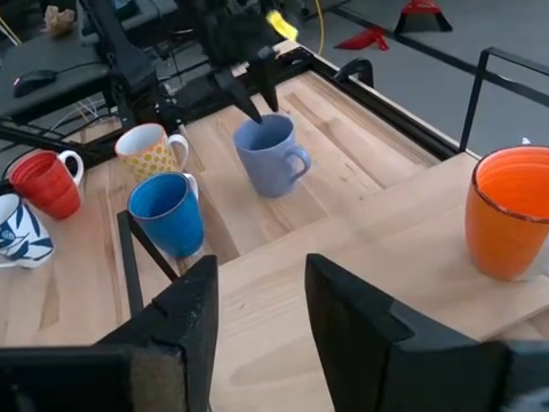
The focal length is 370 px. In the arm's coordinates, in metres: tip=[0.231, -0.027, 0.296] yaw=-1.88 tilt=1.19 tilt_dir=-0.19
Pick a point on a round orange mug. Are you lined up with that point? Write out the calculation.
Round orange mug: at (526, 219)
Spot straight below the gripper: below the picture
Gap right in the picture ≈ 0.171 m
Gap up in the picture ≈ 0.127 m
Picture right, in the arm's axes = (cos(yaw), sin(yaw)) = (cos(-1.88), sin(-1.88)) = (-0.304, -0.953)
Picture up, in the arm's axes = (-sin(yaw), cos(yaw)) = (0.953, -0.304)
Move = gap right × picture right + gap up × picture up = 0.171 × (-0.304, -0.953) + 0.127 × (0.953, -0.304) = (0.069, -0.202) m
Target = tip + move = (0.231, -0.027) + (0.069, -0.202) = (0.300, -0.229) m
Distance to move = √(0.069² + (-0.202)²) = 0.213 m
Lined up (within 0.02 m)? 0.213 ≥ 0.02, so no
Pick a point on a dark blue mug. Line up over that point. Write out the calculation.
Dark blue mug: at (170, 189)
Spot straight below the gripper: below the picture
Gap right in the picture ≈ -0.162 m
Gap up in the picture ≈ 0.332 m
Picture right, in the arm's axes = (cos(yaw), sin(yaw)) = (cos(-1.88), sin(-1.88)) = (-0.304, -0.953)
Picture up, in the arm's axes = (-sin(yaw), cos(yaw)) = (0.953, -0.304)
Move = gap right × picture right + gap up × picture up = -0.162 × (-0.304, -0.953) + 0.332 × (0.953, -0.304) = (0.366, 0.053) m
Target = tip + move = (0.231, -0.027) + (0.366, 0.053) = (0.597, 0.026) m
Distance to move = √(0.366² + 0.053²) = 0.370 m
Already lined up (within 0.02 m)? 0.370 ≥ 0.02, so no
